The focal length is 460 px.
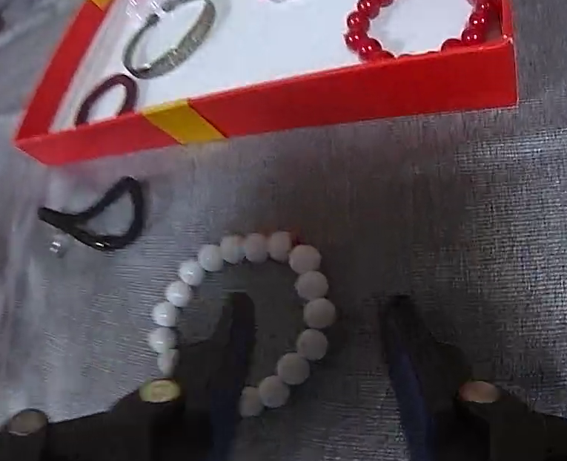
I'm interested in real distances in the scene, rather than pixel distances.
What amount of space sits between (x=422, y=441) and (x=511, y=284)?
0.198 feet

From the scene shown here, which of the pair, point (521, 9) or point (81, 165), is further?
point (81, 165)

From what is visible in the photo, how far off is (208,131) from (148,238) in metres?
0.051

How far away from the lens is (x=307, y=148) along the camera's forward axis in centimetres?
16.7

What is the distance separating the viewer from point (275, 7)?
0.209 m

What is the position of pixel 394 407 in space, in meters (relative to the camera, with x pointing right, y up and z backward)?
(0.030, -0.050, -0.119)

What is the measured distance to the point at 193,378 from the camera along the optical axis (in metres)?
0.091

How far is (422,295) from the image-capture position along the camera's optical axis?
0.128m

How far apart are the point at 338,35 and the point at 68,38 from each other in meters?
0.201

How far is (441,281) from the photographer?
0.415 ft

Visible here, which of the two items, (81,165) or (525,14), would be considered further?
(81,165)

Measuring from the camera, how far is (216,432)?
0.080 metres

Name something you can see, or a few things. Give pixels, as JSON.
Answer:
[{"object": "white bead bracelet", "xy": [318, 313]}]

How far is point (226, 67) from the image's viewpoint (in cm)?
20.6

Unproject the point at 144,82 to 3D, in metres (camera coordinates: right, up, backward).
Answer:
(-0.078, 0.080, -0.235)

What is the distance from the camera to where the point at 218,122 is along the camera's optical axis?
17.7 cm

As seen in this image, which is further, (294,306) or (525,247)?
(294,306)

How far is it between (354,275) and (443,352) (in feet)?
0.165
